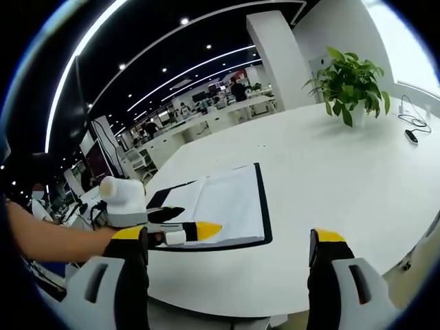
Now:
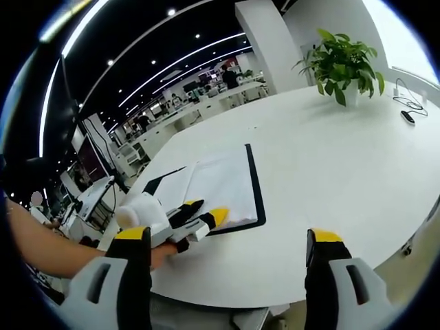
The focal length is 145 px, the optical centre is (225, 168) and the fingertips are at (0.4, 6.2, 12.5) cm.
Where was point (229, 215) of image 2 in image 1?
[238, 232]
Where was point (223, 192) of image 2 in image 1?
[232, 209]
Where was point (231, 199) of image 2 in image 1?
[240, 216]
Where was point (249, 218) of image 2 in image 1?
[256, 236]
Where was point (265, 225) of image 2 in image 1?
[271, 244]
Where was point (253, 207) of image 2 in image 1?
[260, 225]
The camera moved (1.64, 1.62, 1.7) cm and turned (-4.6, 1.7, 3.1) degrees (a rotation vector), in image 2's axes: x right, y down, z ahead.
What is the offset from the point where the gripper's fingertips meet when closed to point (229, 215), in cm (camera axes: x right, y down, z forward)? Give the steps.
Match in image 1: (238, 232)
Lens distortion: small
With the camera's turn undone = (238, 232) rotated by (4.6, -1.7, -3.1) degrees = (236, 218)
Shift in x = 236 - 229 = 7 px, too small to triangulate
Estimated depth ≈ 27.0 cm
Right of the camera ≈ 0.7 cm
Down from the camera ≈ 9.1 cm
Offset = (right, down, depth) - fingertips = (0.7, 9.1, 27.0) - (0.4, 6.2, 12.5) = (0.3, 2.9, 14.5) cm
Between the fingers? no
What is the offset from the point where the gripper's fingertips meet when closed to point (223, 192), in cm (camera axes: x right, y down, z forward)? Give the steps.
Match in image 1: (232, 209)
Lens distortion: small
With the camera's turn undone = (232, 209) rotated by (4.6, -1.7, -3.1) degrees = (229, 196)
Shift in x = 229 - 223 = 6 px, too small to triangulate
Estimated depth ≈ 33.2 cm
Right of the camera = (x - centre x) * depth / focal length = (223 - 225) * 33.2 / 145 = -0.5 cm
Down from the camera = (y - centre y) * depth / focal length = (192 - 168) * 33.2 / 145 = 5.5 cm
Offset = (right, down, depth) - fingertips = (-0.5, 5.5, 33.2) - (0.4, 6.2, 12.5) = (-0.9, -0.7, 20.7) cm
Between the fingers? no
